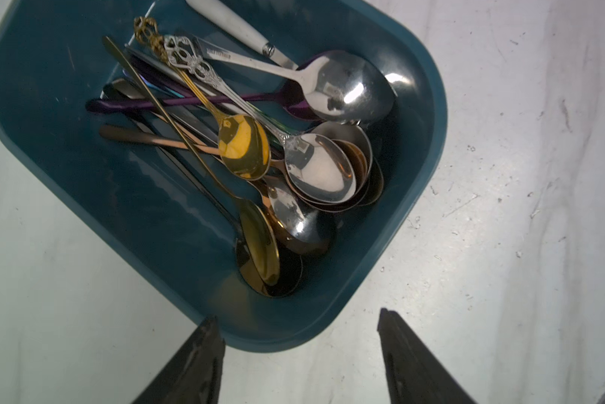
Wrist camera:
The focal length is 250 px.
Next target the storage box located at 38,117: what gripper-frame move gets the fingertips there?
Left 6.3 inches; up 1.9 inches; forward 3.7 inches

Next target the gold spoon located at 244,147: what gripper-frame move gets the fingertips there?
Left 1.1 inches; up 1.5 inches; forward 2.9 inches

